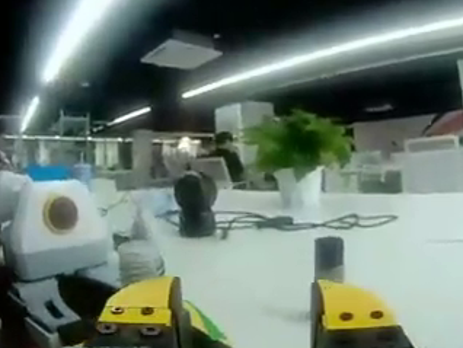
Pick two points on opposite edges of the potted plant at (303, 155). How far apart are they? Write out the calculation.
Real size: about 26.5 cm
Edge pixels: (269, 172), (347, 135)
Apparent size = sqrt((347 - 269)^2 + (172 - 135)^2) = 86 px
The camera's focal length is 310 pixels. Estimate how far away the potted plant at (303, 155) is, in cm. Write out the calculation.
Distance = focal length * real size / apparent size = 310 * 26.5 / 86 = 95.5 cm
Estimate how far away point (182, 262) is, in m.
0.438
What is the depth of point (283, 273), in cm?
39.2
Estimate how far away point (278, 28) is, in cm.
373.4
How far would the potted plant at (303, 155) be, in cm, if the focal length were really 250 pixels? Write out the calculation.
Distance = focal length * real size / apparent size = 250 * 26.5 / 86 = 77.0 cm
